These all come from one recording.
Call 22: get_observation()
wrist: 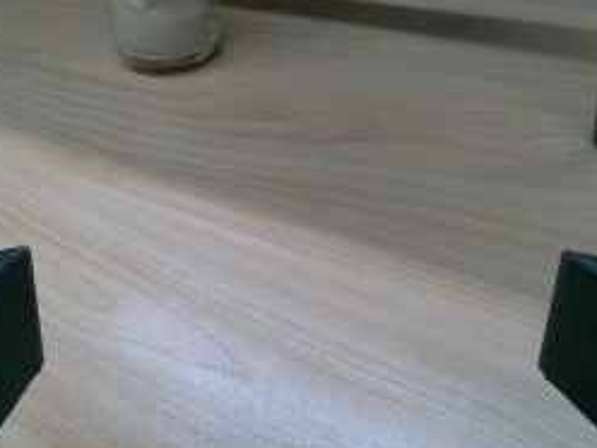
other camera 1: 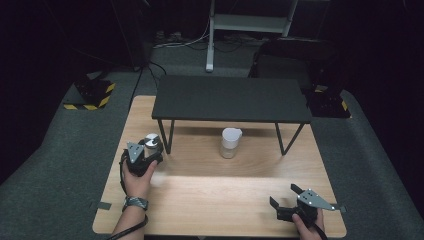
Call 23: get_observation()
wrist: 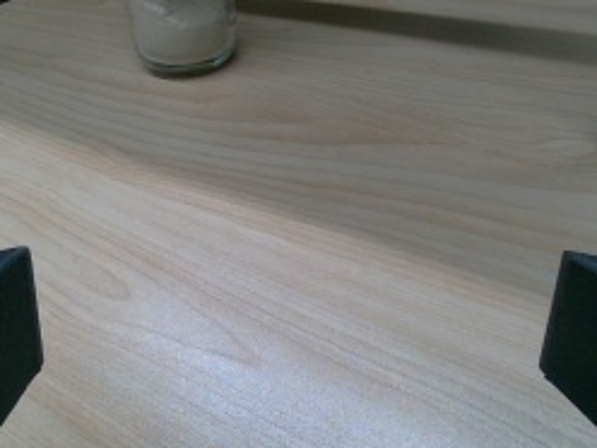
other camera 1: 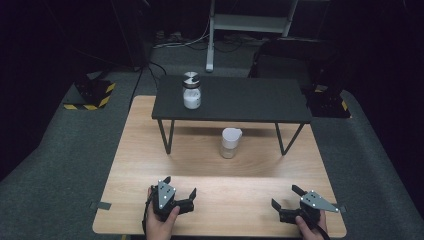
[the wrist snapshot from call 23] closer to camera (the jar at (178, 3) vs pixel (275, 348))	pixel (275, 348)
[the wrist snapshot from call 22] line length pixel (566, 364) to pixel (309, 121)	0.225 m
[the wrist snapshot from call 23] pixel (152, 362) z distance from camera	0.182 m
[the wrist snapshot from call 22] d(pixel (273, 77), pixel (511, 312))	0.209 m
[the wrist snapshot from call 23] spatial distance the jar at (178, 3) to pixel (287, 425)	0.268 m
